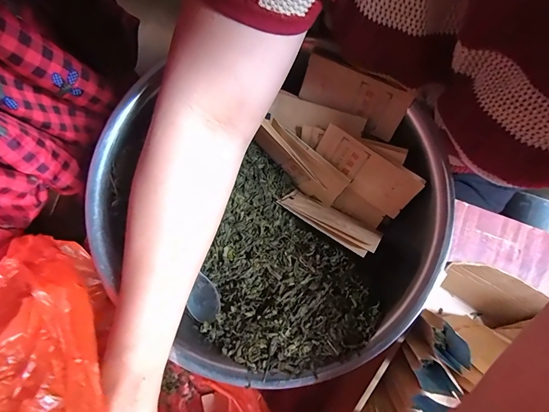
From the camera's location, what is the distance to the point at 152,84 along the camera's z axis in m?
0.333

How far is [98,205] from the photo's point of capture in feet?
1.015

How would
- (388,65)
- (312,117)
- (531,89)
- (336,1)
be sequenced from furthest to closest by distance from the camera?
(312,117) → (388,65) → (336,1) → (531,89)

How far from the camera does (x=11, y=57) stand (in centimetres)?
27.4

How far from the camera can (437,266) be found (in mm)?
304

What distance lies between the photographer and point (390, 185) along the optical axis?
33.6 centimetres

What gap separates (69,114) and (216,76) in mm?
270

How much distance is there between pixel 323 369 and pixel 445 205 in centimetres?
18.9

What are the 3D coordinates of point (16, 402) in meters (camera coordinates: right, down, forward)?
(-0.171, 0.130, 0.217)

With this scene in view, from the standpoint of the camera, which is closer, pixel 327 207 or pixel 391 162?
pixel 391 162

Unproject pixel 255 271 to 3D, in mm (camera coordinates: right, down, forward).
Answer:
(-19, 65, 327)

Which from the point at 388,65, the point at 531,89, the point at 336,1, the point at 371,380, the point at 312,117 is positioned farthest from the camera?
the point at 312,117

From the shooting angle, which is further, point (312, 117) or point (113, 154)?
point (312, 117)

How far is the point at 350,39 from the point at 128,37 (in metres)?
0.536

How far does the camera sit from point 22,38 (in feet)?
0.891

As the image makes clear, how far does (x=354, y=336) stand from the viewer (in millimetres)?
291

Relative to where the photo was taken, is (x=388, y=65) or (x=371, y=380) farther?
(x=371, y=380)

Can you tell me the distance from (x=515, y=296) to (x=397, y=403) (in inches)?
7.27

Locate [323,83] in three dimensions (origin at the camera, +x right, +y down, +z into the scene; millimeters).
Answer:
(51, -128, 341)

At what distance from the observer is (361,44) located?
268 mm

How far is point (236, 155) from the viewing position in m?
0.276

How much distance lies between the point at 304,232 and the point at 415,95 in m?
0.177

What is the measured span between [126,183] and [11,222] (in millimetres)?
122
